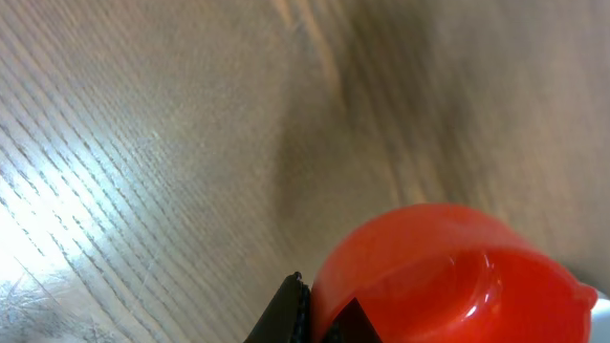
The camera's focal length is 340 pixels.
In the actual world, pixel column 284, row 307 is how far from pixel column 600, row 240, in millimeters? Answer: About 353 mm.
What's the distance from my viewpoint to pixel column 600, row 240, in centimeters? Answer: Roughly 29.6 cm.
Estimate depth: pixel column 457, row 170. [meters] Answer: Approximately 0.244 m.
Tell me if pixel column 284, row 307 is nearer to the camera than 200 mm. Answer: Yes
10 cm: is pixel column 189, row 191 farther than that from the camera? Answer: Yes
